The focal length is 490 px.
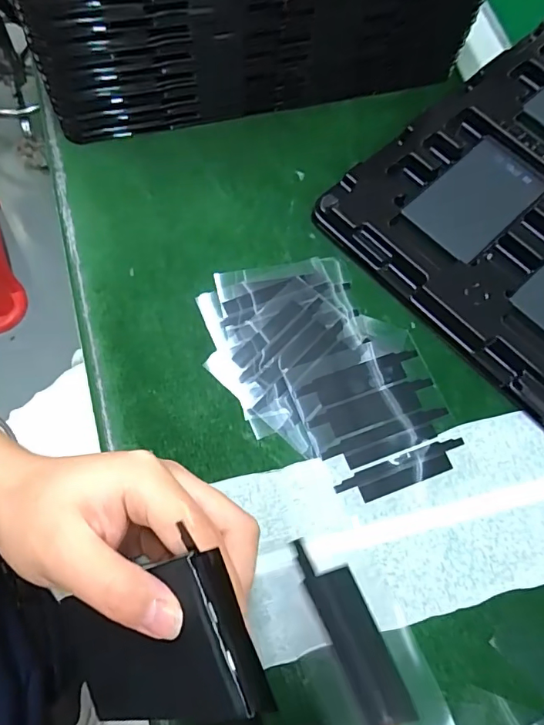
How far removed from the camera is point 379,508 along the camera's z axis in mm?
256

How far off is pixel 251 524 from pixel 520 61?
0.374 meters

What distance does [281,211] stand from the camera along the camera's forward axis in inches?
12.80

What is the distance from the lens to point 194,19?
11.22 inches

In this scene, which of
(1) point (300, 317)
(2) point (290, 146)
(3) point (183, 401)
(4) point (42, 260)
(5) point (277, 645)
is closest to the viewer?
(5) point (277, 645)

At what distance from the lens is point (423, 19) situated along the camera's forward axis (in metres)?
0.329

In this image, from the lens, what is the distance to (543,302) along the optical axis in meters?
0.298

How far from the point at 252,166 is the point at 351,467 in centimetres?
20.8

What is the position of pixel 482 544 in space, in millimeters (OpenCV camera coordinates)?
(111, 96, 254)

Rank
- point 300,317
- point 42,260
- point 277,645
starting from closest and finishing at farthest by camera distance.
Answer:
point 277,645 < point 300,317 < point 42,260

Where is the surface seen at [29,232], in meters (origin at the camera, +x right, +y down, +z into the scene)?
(-0.693, -0.367, 1.400)

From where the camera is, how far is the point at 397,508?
25.7 cm

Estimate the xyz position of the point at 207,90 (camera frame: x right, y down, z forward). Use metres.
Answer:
(-0.042, -0.172, 0.326)

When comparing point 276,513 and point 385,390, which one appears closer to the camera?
point 276,513

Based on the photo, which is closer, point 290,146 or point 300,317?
point 300,317

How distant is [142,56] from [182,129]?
0.055 meters

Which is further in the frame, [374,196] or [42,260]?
[42,260]

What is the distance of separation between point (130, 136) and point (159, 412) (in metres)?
0.196

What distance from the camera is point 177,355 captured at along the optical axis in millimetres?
278

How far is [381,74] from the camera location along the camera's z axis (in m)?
0.356

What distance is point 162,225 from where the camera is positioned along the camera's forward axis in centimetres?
31.4

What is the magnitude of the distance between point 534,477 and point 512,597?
6.6cm

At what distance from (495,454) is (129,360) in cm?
21.3
